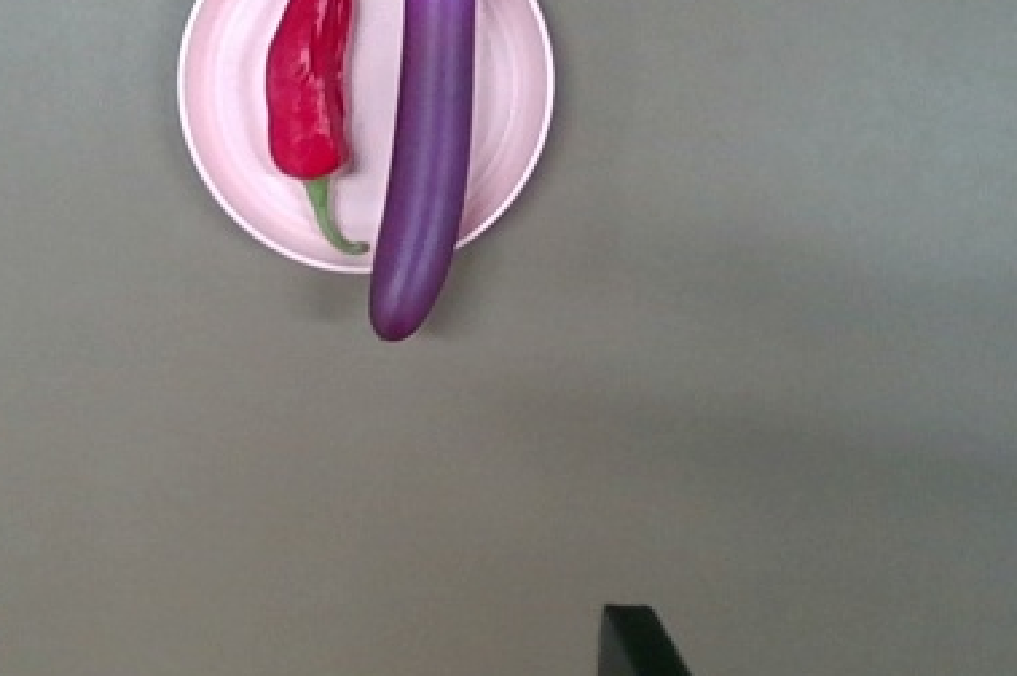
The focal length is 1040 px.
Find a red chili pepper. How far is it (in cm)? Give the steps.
Pixel: (307, 52)
Edges: (266, 89), (341, 85)
Apparent size = √((341 − 266)² + (89 − 85)²) = 75 px
Actual size ≈ 3.9 cm
Distance from the camera = focal length × actual size ÷ apparent size = 1040 × 3.9 ÷ 75 = 54.1 cm
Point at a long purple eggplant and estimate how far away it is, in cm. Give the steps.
Pixel: (438, 46)
Edges: (400, 82), (472, 89)
Apparent size = √((472 − 400)² + (89 − 82)²) = 72 px
Actual size ≈ 3.6 cm
Distance from the camera = focal length × actual size ÷ apparent size = 1040 × 3.6 ÷ 72 = 52.0 cm
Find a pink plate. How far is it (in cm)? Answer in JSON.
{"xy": [224, 105], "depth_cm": 56.6}
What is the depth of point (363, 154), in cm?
57.2
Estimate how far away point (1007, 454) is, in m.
0.58
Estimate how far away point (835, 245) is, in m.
0.57
